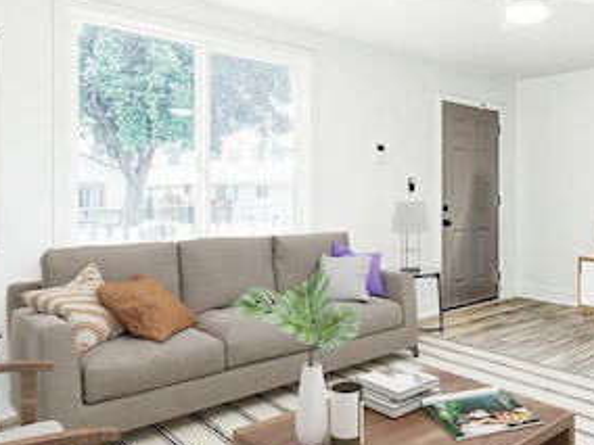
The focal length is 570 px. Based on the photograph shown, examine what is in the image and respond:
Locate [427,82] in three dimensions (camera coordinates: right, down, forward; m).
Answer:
(1.28, -1.37, 5.37)

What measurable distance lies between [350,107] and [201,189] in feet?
4.70

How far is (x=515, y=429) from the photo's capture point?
214 centimetres

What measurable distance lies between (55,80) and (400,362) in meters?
2.80

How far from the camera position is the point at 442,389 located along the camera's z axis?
8.40 ft

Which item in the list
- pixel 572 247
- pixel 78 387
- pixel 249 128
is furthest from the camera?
pixel 572 247

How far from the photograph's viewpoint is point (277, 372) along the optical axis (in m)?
3.48

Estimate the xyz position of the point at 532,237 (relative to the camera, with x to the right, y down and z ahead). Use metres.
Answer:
(2.66, 0.18, 6.09)

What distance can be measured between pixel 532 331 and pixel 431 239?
1313 millimetres

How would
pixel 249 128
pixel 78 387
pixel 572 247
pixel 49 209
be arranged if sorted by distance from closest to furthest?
1. pixel 78 387
2. pixel 49 209
3. pixel 249 128
4. pixel 572 247

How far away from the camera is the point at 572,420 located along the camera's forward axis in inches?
89.0

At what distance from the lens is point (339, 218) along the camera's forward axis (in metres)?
4.87

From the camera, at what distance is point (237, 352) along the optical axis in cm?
333

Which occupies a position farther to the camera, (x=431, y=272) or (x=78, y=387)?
(x=431, y=272)

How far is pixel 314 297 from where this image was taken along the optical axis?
207cm

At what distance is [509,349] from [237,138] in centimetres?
261

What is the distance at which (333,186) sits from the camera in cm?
483

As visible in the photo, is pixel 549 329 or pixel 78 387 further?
pixel 549 329

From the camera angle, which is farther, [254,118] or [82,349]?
[254,118]

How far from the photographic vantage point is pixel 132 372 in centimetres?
302

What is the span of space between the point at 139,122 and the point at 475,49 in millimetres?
2827

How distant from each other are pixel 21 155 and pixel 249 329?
1606 mm

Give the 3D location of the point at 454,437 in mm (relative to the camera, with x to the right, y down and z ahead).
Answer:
(598, 803, 2113)
